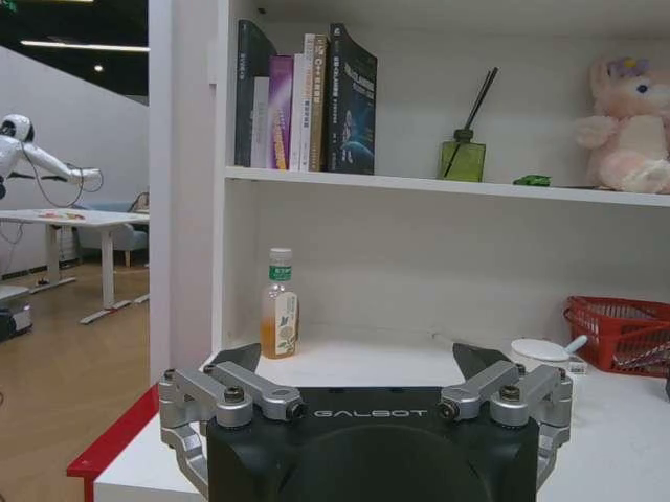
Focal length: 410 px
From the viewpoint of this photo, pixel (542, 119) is 85.1 cm away.
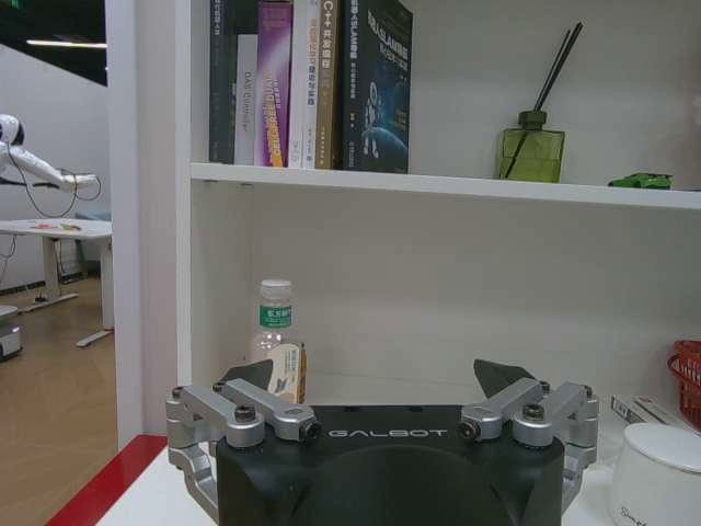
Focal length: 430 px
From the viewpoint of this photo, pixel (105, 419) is 191.6 cm away.
